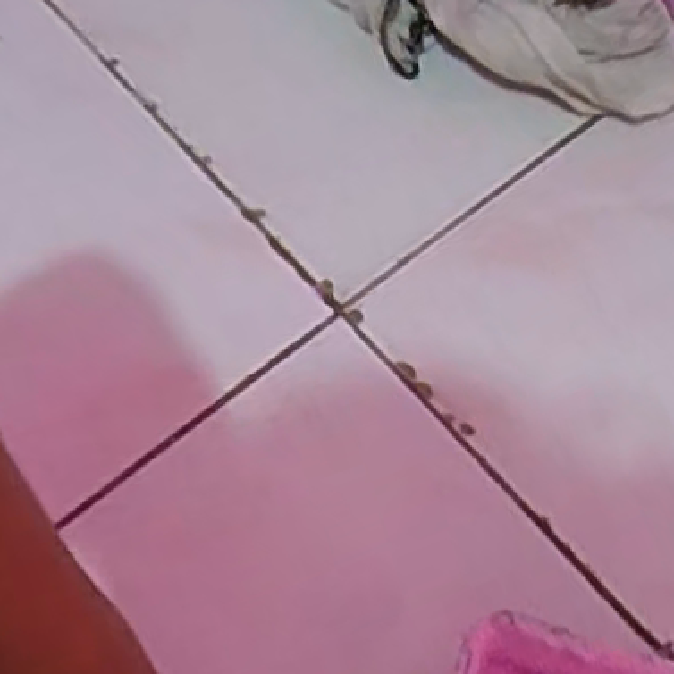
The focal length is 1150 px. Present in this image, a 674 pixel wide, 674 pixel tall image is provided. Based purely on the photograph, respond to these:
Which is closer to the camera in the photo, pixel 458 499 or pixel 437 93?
pixel 458 499

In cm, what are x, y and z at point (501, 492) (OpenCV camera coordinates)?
(7.6, 7.1, 53.3)

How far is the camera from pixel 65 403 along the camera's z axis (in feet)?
1.74

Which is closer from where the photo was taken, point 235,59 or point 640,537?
point 640,537

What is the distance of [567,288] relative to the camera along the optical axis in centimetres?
59.8

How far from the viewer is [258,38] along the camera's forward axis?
25.81 inches

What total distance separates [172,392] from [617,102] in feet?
0.93

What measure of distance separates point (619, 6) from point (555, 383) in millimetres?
210

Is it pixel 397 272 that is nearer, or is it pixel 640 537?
pixel 640 537

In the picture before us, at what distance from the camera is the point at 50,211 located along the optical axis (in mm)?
636

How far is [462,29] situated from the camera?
1.999 ft

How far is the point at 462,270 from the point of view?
0.59 meters

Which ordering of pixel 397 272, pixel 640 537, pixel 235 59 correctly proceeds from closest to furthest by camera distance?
1. pixel 640 537
2. pixel 397 272
3. pixel 235 59

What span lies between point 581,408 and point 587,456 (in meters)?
0.02

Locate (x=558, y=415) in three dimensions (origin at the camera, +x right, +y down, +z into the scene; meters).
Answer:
(0.105, 0.037, 0.542)

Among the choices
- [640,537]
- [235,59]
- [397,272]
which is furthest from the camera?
[235,59]

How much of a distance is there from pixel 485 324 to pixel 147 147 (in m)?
0.21

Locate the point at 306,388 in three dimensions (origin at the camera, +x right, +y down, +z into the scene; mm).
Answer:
(-14, 25, 558)

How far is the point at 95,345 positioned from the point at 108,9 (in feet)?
0.77

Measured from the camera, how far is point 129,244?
61.5 cm

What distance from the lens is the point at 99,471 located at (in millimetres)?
534

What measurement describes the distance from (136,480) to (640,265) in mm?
280

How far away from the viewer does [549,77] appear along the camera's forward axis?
60.7cm
